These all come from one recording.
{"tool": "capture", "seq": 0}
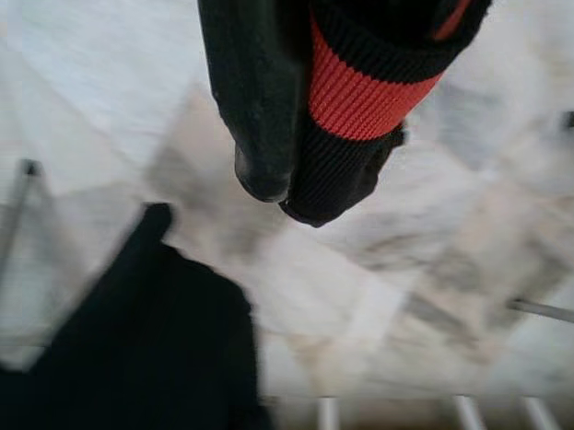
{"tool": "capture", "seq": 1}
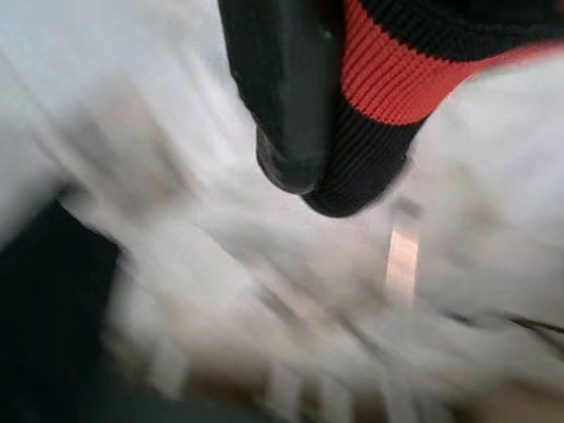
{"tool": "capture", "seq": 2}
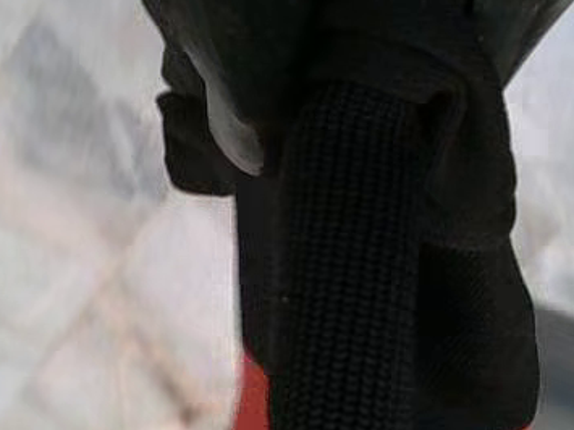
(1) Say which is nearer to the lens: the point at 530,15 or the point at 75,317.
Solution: The point at 530,15
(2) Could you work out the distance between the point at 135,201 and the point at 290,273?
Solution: Approximately 81.3 cm
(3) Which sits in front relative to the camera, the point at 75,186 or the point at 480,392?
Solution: The point at 480,392
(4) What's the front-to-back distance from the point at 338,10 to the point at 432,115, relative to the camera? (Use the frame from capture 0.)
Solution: Approximately 62.2 cm
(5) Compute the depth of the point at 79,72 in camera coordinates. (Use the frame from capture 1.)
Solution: Approximately 86.1 cm
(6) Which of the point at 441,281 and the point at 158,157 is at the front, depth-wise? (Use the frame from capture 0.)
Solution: The point at 158,157
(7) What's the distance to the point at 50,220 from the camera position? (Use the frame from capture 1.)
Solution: Approximately 82.3 cm
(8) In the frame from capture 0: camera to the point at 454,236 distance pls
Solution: Approximately 80.4 cm
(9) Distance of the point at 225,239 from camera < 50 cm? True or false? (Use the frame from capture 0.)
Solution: False
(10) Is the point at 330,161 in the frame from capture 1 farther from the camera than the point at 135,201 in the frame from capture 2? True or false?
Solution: False
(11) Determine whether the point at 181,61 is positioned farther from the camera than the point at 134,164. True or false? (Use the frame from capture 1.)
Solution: False
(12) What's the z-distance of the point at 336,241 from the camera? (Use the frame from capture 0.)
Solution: Approximately 81.2 cm
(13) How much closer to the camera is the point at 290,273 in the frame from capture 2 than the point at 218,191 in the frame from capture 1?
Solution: 92.8 cm
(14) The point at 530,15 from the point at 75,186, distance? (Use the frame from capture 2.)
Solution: Approximately 80.5 cm
